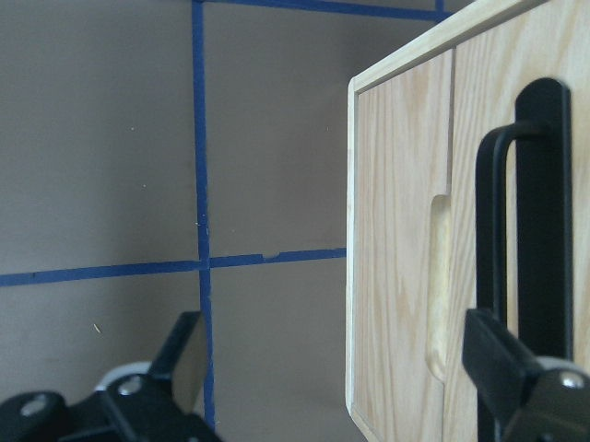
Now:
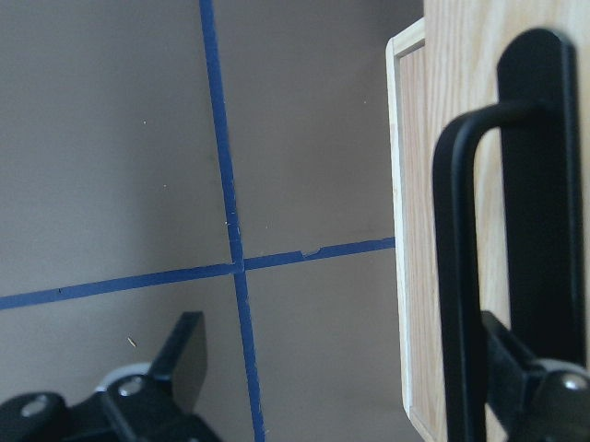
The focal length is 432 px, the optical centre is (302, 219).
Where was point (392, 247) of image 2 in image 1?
[343, 256]
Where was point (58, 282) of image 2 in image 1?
[33, 266]
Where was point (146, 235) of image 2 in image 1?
[121, 228]
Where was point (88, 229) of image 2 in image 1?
[68, 219]
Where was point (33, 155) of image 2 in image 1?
[24, 146]
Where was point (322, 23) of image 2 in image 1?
[295, 58]
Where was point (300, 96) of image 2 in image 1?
[272, 117]
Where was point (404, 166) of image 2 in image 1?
[357, 185]
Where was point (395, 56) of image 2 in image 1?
[355, 92]
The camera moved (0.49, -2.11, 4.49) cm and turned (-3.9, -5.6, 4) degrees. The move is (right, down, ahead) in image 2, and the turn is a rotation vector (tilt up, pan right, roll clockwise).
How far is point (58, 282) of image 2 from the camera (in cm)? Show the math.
In image 1: (33, 266)
Lens distortion: small
Without the rotation = (33, 266) rotated by (3.9, 5.6, -4) degrees = (92, 251)
Parallax in x = 92 - 58 = 34 px
Pixels from centre = 92 - 302 = -210 px
Depth = (focal length × move right - pixels from centre × move ahead) / parallax = (432 × 0.49 - (-210) × 4.49) / 34 = (211.68 - (-942.9)) / 34 = 1154.58 / 34 = 34.0 cm
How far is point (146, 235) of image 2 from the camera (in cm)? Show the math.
In image 1: (121, 228)
Lens distortion: small
Without the rotation = (121, 228) rotated by (3.9, 5.6, -4) degrees = (169, 210)
Parallax in y = 210 - 235 = -25 px
Pixels from centre = 210 - 219 = -9 px
Depth = (focal length × move down - pixels from centre × move ahead) / parallax = (432 × (-2.11) - (-9) × 4.49) / (-25) = (-911.52 - (-40.41)) / (-25) = -871.11 / (-25) = 34.8 cm
